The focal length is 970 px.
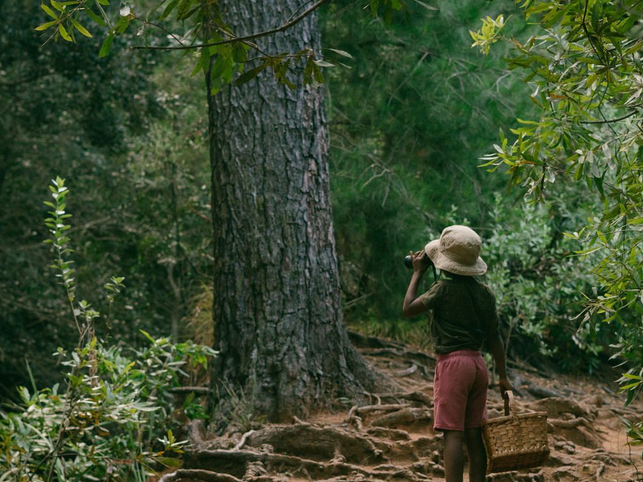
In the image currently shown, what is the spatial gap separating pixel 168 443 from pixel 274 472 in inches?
36.1

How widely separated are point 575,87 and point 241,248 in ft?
14.2

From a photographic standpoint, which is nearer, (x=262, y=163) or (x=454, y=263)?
(x=454, y=263)

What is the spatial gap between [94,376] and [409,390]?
306 cm

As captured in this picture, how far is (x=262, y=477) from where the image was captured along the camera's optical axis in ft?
23.6

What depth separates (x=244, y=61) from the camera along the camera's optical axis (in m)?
3.62

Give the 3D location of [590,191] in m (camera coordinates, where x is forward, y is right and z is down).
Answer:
(11.58, 3.29, -0.60)

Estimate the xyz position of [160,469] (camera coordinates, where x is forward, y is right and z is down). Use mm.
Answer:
(7963, -1267, 1836)

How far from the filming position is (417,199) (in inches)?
476

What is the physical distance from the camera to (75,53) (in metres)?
11.3

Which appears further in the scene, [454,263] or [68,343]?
[68,343]

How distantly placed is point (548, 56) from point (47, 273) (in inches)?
317

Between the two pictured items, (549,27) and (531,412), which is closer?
(549,27)

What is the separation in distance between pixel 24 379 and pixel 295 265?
520 centimetres

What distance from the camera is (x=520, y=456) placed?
23.1ft

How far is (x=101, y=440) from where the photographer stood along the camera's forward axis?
7693 mm

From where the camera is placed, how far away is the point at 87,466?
25.1ft

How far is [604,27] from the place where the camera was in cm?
379

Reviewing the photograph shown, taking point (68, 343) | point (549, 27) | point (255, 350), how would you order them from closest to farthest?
point (549, 27), point (255, 350), point (68, 343)

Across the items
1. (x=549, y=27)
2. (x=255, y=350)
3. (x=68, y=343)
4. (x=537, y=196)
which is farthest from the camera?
(x=68, y=343)

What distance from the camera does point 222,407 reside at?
851 centimetres

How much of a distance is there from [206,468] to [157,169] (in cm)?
706

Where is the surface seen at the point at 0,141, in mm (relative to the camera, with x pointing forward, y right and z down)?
(11954, -3693, -1151)
